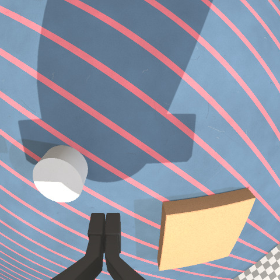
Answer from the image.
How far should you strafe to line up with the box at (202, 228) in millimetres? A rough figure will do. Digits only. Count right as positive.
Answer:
95
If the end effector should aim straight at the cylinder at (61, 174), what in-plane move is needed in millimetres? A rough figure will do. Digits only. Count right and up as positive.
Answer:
(-39, 3)
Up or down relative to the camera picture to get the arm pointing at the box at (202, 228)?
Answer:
down
